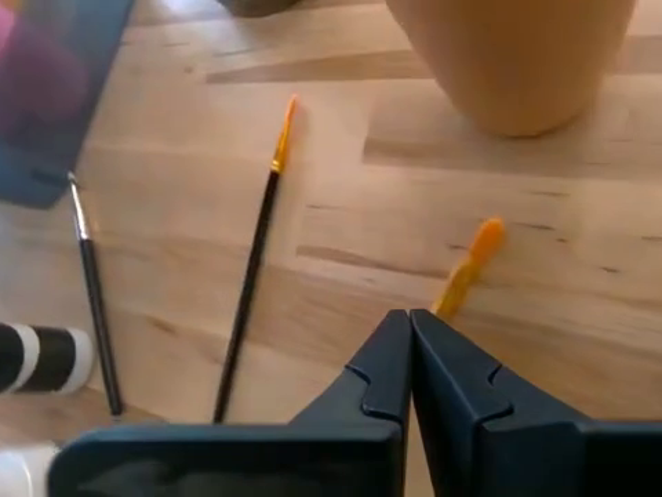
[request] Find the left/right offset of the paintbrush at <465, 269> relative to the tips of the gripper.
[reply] right by 25 mm
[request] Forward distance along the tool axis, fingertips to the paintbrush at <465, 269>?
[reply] 67 mm
